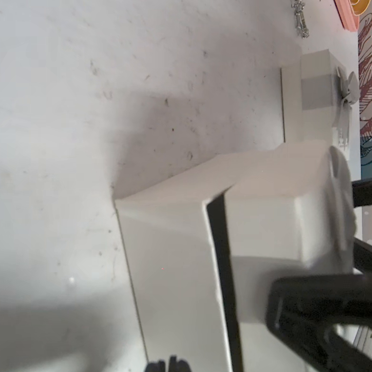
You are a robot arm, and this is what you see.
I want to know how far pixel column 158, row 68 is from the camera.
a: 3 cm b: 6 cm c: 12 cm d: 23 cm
c
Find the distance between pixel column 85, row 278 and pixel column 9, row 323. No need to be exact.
2 cm
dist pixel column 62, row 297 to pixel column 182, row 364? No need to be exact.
4 cm
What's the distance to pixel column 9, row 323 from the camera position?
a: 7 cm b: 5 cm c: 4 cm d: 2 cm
a
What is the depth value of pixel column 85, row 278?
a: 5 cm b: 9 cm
b
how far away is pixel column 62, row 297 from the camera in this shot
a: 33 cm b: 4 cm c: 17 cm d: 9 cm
d
